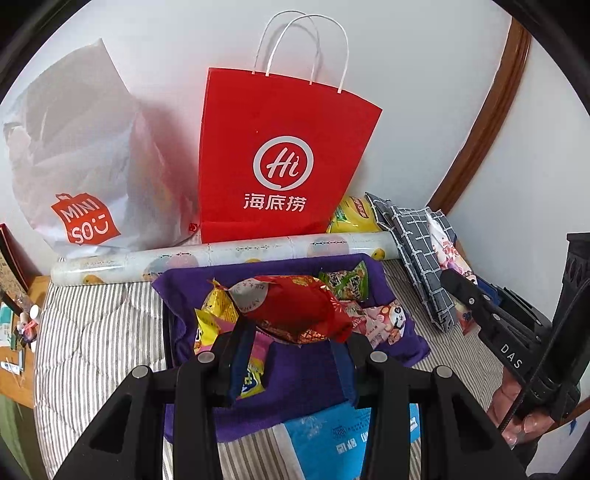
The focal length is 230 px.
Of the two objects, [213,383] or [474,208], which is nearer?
[213,383]

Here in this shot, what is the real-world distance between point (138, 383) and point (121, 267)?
0.865ft

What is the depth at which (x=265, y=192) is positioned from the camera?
0.32m

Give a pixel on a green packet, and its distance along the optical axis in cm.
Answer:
[346,282], 32.4 cm

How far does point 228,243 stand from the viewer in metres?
0.32

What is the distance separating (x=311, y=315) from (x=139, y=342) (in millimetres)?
257

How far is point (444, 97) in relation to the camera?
0.34m

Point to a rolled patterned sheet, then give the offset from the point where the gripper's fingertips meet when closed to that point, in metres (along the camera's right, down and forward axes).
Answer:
(221,254), offset (-0.096, -0.038, 0.171)

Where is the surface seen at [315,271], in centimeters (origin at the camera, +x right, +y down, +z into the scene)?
(3.8, 2.4, 35.9)

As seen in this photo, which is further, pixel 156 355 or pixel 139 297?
pixel 139 297

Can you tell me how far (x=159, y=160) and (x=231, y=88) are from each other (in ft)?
0.48

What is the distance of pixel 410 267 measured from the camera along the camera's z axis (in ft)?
1.36

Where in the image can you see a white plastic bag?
(80,166)

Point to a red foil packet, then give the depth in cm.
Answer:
(295, 307), 8.8 cm

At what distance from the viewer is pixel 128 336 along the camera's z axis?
0.734 ft

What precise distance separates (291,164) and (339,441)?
332 mm

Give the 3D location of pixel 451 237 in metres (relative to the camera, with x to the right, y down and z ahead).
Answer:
(0.437, -0.053, 0.504)

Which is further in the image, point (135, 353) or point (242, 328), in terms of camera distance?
point (135, 353)

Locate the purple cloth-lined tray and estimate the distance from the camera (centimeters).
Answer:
(295, 376), 24.8 centimeters

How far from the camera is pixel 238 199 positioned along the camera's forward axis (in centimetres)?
31.6

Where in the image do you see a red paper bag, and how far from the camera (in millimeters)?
(284, 155), 280 millimeters

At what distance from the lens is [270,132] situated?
0.25 m

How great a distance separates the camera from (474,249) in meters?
0.52
